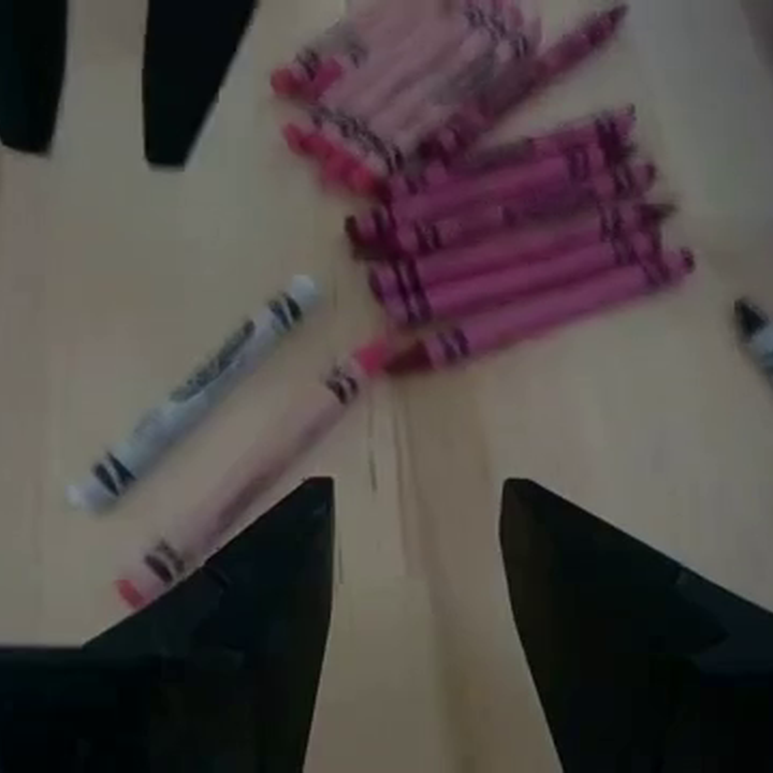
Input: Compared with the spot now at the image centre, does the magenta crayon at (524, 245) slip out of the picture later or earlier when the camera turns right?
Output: later
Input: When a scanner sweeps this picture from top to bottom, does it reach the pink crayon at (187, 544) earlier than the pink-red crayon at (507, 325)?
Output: no
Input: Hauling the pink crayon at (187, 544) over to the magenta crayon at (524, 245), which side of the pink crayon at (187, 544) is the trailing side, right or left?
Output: left
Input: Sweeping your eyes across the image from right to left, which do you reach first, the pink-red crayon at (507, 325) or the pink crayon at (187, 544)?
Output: the pink-red crayon
